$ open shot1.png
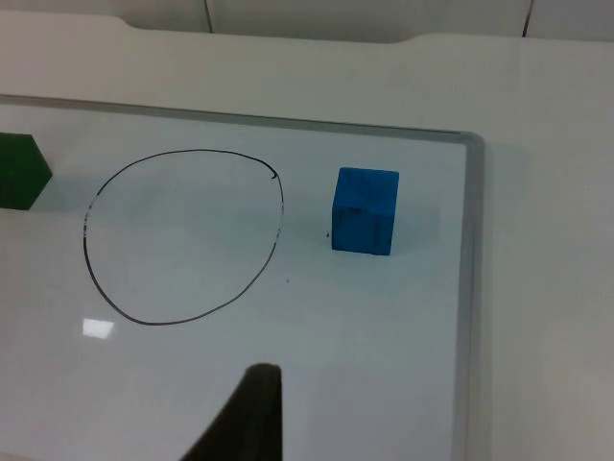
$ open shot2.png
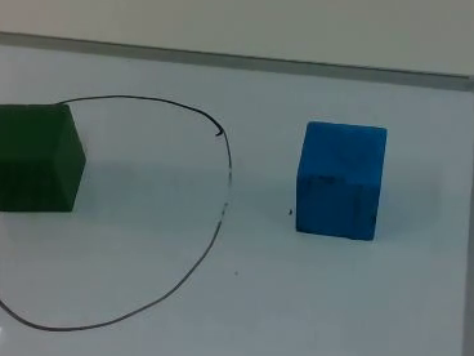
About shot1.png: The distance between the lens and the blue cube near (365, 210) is 44.0 cm.
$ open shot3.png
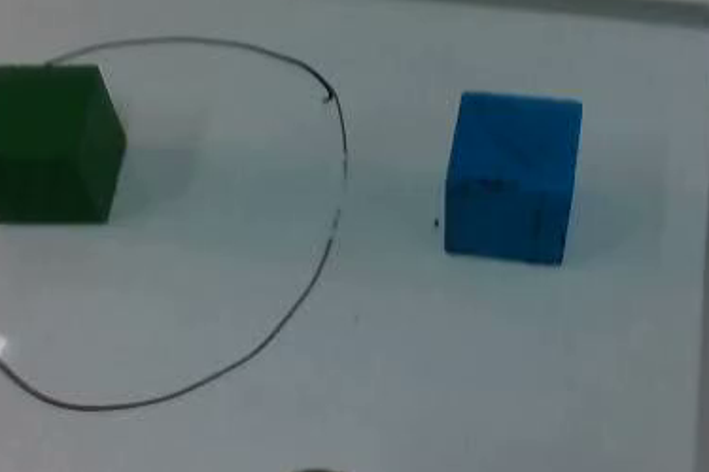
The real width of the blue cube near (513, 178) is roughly 4.8 cm.
